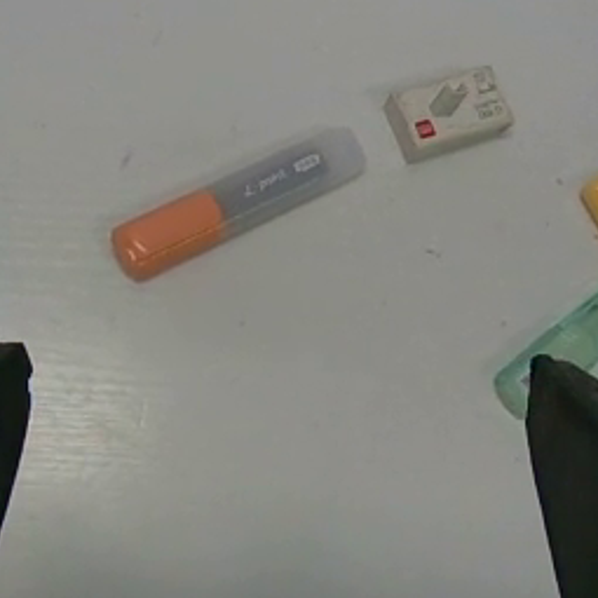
Prompt: Can I get the width of the white eraser (inches)?
Response: 1.3

Prompt: Camera distance of the green marker (inches)?
Response: 16.3

Prompt: How distant is the green marker at (582,336) from the white eraser at (437,118) (inches)?
Response: 4.7

Prompt: Let me know the length of the white eraser. Report lengths in inches.
Response: 2.2

Prompt: How far does the white eraser lie from the point of view of this shot (inches)?
Response: 16.6

